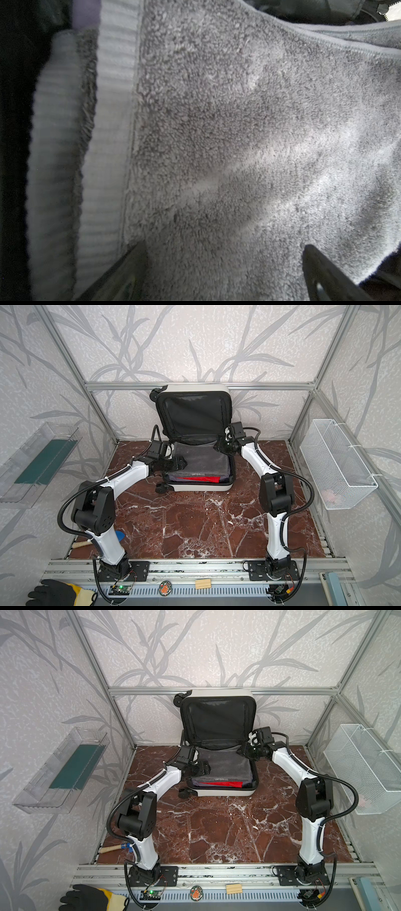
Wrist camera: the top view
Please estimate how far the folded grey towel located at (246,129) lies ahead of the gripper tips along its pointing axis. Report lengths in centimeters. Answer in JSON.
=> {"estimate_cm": 4.1}
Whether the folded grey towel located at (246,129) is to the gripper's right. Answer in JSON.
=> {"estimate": true}
